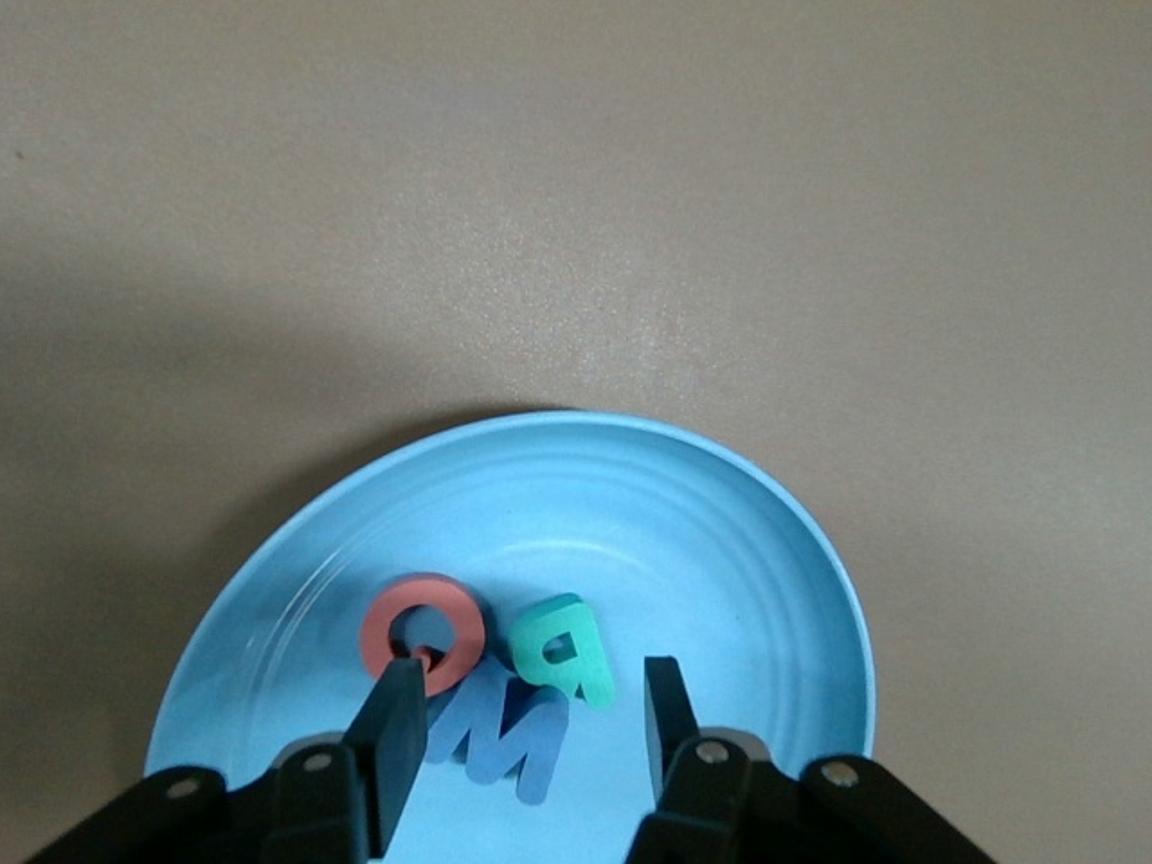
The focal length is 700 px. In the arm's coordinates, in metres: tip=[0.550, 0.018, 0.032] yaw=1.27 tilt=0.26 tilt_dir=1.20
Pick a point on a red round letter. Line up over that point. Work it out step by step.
Red round letter: at (427, 630)
Going straight down, the gripper lands at: (514, 644)
Offset right in the picture ≈ -0.022 m
Offset up in the picture ≈ 0.005 m
Picture right, in the arm's axes = (cos(yaw), sin(yaw)) = (cos(1.27), sin(1.27)) = (0.296, 0.955)
Picture up, in the arm's axes = (-sin(yaw), cos(yaw)) = (-0.955, 0.296)
Move = offset right × picture right + offset up × picture up = -0.022 × (0.296, 0.955) + 0.005 × (-0.955, 0.296) = (-0.011, -0.020) m
New position = tip + move = (0.550, 0.018) + (-0.011, -0.020) = (0.539, -0.002) m
Length of the move = √((-0.011)² + (-0.020)²) = 0.023 m
Already lined up (within 0.02 m)? 0.023 ≥ 0.02, so no
